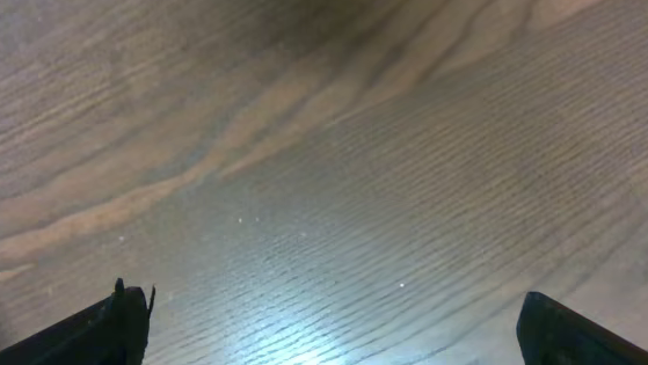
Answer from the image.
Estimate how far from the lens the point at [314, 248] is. 9.8 inches from the camera.
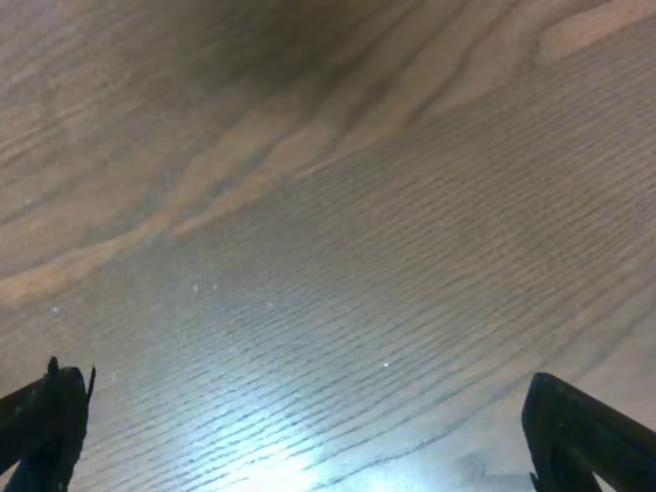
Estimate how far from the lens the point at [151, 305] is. 9.6 inches from the camera.
